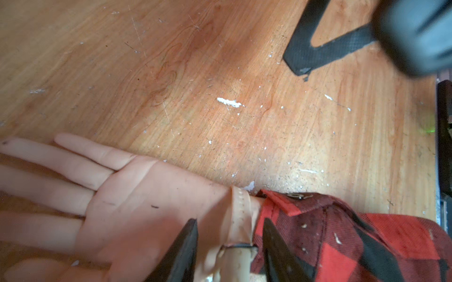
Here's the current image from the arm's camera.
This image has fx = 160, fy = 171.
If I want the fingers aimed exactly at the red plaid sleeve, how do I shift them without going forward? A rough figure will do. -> 7 centimeters to the right and 2 centimeters down, roughly.
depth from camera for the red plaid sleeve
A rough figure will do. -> I'd say 10 centimeters.
